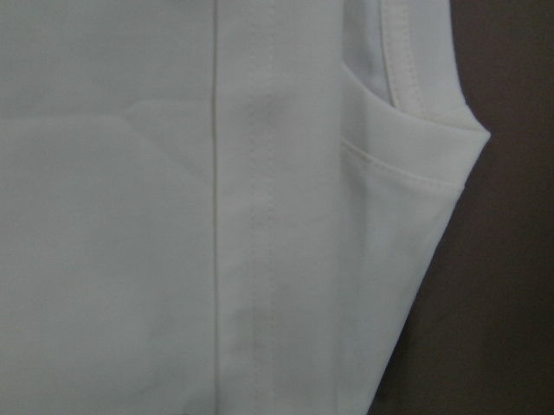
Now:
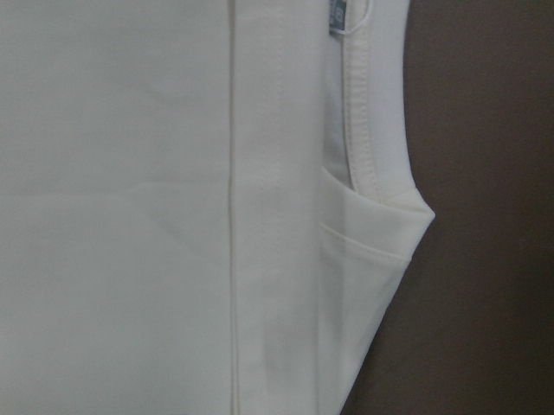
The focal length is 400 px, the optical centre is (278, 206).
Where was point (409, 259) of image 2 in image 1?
[462, 188]
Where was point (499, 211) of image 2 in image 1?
out of view
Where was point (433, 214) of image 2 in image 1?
[488, 134]
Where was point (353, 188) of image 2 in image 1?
[394, 105]
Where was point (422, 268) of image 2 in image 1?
[474, 200]
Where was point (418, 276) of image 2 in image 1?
[469, 209]
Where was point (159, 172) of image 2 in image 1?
[165, 88]
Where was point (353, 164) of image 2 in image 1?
[393, 76]
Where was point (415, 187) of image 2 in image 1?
[466, 102]
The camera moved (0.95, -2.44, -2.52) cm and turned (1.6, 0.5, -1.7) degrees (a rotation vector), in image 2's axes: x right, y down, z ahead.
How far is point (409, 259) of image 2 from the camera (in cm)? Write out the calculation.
In image 1: (462, 188)
Lens distortion: small
Without the rotation = (462, 188) rotated by (-1.6, -0.5, 1.7) degrees = (458, 205)
Disparity in y = 205 − 259 = -54 px
Pixels from centre = 205 − 206 = -1 px
Depth = (focal length × move down − pixels from centre × move ahead) ÷ disparity = (400 × (-2.44) − (-1) × (-2.52)) ÷ (-54) = (-976 − 2.52) ÷ (-54) = -978.52 ÷ (-54) = 18.1 cm
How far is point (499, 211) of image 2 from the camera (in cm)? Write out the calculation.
In image 1: out of view, so can't triangulate
Depth ≈ 18.7 cm
